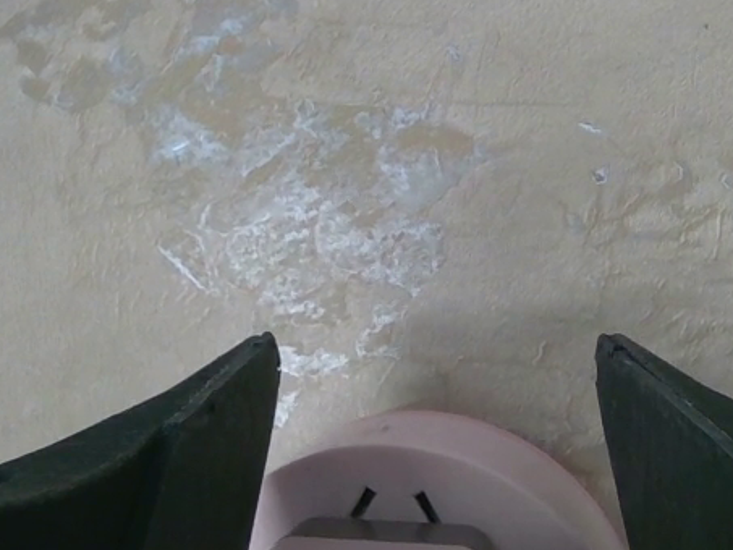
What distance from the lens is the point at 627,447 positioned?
124 mm

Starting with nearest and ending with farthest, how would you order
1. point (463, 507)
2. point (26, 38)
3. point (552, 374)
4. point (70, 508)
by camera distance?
point (70, 508) → point (463, 507) → point (552, 374) → point (26, 38)

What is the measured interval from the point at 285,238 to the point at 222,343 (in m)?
0.035

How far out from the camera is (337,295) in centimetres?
19.6

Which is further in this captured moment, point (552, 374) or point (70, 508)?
point (552, 374)

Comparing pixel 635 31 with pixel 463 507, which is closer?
pixel 463 507

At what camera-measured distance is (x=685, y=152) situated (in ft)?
0.552

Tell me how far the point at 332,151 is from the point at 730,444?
14.1cm

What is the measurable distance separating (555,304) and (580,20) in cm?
7.7

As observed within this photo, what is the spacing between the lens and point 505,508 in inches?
5.39

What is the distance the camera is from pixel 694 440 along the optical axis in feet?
0.295

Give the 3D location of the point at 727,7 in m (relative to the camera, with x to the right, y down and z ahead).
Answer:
(0.093, -0.069, 0.169)

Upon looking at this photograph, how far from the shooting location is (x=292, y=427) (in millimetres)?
195

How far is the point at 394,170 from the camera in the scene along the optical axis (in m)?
0.194

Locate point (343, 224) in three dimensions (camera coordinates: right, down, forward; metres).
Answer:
(-0.006, -0.014, 0.197)

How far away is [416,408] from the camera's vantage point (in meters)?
0.184

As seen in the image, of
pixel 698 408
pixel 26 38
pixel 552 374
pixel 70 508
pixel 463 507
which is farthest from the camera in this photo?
pixel 26 38

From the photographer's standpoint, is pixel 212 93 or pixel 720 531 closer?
pixel 720 531

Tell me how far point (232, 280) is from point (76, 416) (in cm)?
6.2

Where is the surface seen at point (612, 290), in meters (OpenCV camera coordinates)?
(0.062, 0.004, 0.171)

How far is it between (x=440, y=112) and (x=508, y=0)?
0.037m

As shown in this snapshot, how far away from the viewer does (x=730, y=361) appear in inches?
6.27
